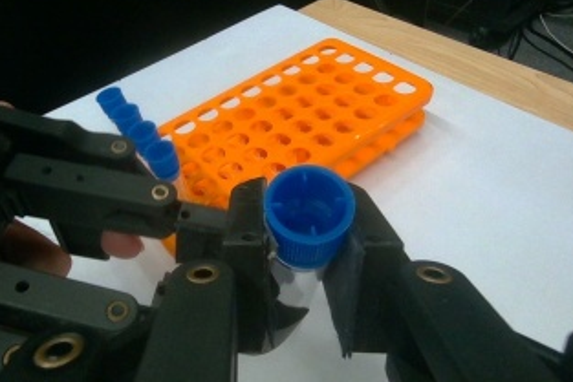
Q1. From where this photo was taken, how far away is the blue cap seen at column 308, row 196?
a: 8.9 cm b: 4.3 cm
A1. a

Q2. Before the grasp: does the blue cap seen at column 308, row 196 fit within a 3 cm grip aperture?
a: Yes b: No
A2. a

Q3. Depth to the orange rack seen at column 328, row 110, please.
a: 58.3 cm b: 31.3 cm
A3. b

